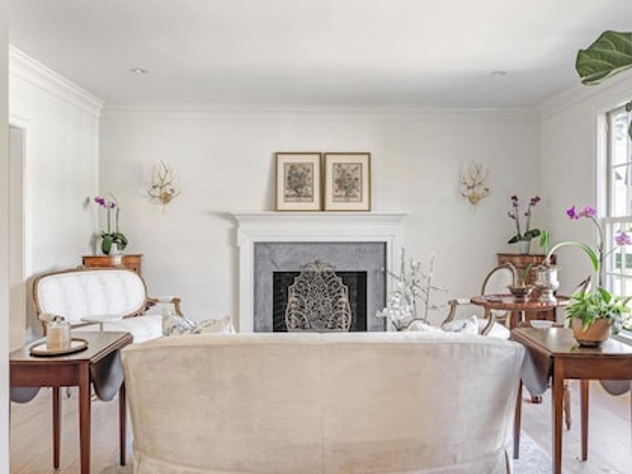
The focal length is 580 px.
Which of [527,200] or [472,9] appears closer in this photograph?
[472,9]

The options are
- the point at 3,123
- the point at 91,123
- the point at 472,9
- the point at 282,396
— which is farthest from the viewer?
the point at 91,123

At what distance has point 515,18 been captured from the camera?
3.59 m

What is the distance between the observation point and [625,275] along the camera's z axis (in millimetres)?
4723

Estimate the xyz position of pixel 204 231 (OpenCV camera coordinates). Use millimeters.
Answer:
(-1158, -52, 6135)

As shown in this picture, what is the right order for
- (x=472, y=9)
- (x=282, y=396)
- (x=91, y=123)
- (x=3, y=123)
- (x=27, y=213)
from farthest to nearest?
(x=91, y=123) → (x=27, y=213) → (x=472, y=9) → (x=282, y=396) → (x=3, y=123)

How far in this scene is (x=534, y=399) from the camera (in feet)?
13.0

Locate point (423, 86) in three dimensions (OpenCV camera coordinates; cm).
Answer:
(97, -136, 529)

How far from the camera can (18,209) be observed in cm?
461

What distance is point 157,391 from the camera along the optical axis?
2244mm

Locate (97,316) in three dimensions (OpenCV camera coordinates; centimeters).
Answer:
(-175, 64, 474)

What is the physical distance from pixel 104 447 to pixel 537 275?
118 inches

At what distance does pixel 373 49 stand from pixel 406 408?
112 inches

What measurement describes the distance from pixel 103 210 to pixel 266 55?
9.06 feet

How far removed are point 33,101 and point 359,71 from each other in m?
2.62

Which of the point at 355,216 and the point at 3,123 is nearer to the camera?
the point at 3,123

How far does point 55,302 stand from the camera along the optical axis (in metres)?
4.54

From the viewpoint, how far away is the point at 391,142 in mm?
6164

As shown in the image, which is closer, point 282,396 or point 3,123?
point 3,123

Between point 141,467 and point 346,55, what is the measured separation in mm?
3151

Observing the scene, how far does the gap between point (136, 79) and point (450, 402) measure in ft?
13.5

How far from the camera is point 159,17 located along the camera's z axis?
11.9ft

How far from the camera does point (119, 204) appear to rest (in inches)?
242
